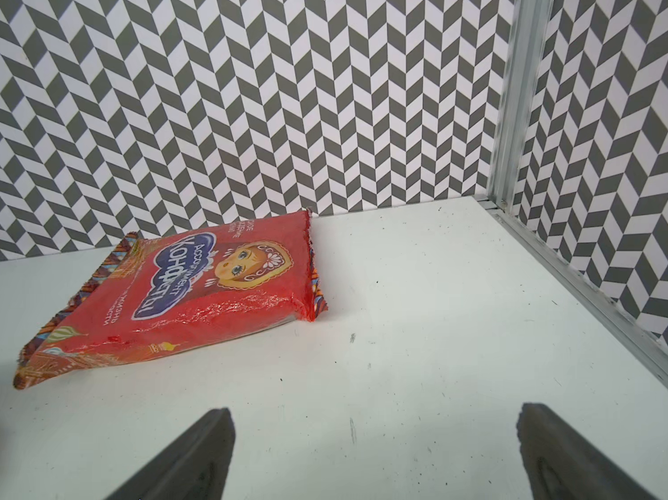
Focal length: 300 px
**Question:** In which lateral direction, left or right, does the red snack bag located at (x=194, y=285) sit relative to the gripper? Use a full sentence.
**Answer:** Relative to the gripper, the red snack bag located at (x=194, y=285) is on the left.

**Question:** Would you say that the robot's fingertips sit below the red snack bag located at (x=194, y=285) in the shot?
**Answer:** Yes.

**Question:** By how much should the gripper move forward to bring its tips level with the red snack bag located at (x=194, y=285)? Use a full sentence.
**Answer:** Moving straight along its axis, the tool tip reaches the level of the red snack bag located at (x=194, y=285) after 6.3 inches.

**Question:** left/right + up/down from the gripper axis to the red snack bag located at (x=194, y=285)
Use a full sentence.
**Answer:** The gripper should go 5.6 inches to the left and 2.5 inches down.

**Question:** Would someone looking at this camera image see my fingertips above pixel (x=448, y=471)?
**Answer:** Yes.

